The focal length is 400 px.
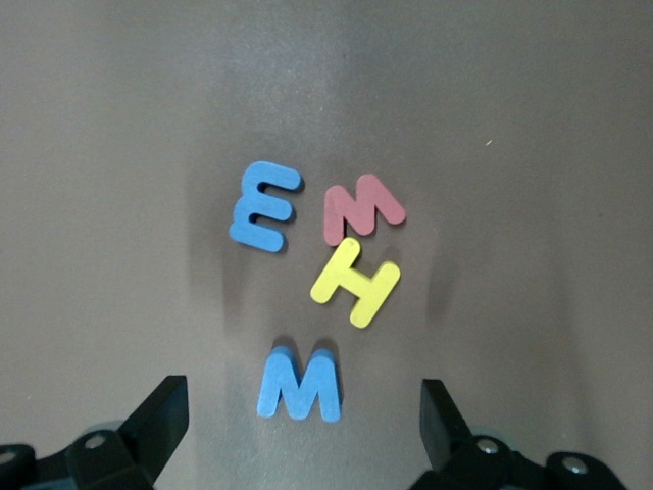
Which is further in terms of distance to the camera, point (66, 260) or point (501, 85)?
point (66, 260)

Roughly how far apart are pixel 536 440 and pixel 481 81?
163 millimetres

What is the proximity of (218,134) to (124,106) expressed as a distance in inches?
1.74

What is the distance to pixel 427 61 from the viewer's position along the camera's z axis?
165 millimetres

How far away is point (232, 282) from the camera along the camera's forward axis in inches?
7.14

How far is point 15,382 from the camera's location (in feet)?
0.638

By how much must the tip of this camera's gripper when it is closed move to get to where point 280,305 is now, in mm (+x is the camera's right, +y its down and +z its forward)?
(-12, -36, 17)

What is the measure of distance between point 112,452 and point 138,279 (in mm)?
98

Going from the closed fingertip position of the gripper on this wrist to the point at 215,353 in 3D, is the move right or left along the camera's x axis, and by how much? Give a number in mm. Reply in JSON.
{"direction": "left", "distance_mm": 43}

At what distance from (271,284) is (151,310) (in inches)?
2.33

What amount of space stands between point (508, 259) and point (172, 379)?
0.145 meters

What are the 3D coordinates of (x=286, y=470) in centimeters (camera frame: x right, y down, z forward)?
(-2.1, 10.7, 19.1)

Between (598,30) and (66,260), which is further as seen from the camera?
(66,260)

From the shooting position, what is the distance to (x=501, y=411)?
18.1 cm

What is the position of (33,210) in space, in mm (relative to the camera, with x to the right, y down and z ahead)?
(-139, -18, 183)

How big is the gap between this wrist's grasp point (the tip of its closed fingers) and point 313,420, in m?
0.030

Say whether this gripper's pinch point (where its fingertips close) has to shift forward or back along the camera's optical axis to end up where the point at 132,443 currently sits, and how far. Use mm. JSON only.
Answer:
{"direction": "back", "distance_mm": 52}

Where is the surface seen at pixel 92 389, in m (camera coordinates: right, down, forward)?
(-0.117, 0.069, 0.192)

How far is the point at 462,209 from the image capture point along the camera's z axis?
0.171 m

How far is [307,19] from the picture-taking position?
16.6cm

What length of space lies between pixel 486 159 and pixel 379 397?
0.117 metres

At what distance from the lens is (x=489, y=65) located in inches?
6.43

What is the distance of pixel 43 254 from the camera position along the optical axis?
0.185m

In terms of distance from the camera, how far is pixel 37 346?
0.191 metres
